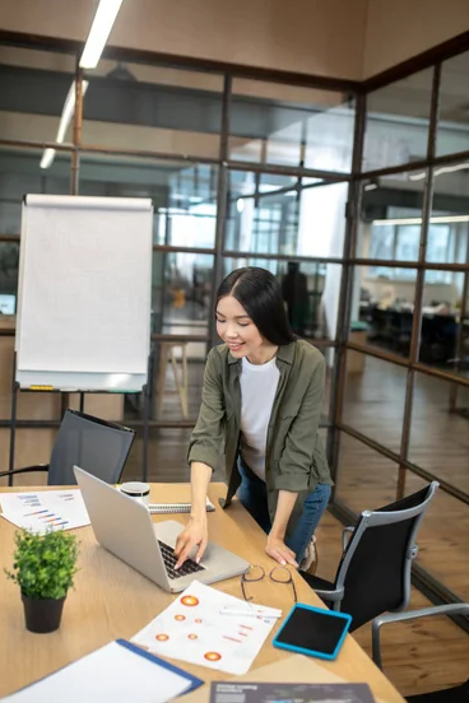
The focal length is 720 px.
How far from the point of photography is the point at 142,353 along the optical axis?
12.0ft

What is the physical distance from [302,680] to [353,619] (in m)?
0.77

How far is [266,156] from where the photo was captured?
4.26 m

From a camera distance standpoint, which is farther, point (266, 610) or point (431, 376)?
point (431, 376)

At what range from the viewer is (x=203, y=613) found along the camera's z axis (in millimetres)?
1634

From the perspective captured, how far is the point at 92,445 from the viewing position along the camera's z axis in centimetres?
283

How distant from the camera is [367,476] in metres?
4.38

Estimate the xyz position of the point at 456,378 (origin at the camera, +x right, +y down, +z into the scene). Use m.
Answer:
(1.04, 0.13, 3.34)

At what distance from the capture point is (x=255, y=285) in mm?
2028

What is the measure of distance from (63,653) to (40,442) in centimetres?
275

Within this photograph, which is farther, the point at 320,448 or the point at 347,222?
the point at 347,222

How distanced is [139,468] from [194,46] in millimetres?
2443

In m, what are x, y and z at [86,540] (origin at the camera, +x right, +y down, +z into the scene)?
(-0.42, 0.53, 2.03)

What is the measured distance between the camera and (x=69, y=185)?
3.94m

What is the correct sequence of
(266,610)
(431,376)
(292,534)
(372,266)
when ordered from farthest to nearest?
(372,266) → (431,376) → (292,534) → (266,610)

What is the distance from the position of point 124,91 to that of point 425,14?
1639mm

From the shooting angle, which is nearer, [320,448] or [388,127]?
[320,448]

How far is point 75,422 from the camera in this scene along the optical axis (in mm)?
2931

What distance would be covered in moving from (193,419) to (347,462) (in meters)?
1.06

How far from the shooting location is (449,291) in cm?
345

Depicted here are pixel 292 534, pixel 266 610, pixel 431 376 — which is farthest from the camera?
pixel 431 376

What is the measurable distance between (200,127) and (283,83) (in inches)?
23.2

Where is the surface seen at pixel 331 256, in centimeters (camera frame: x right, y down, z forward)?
(61, -60, 450)
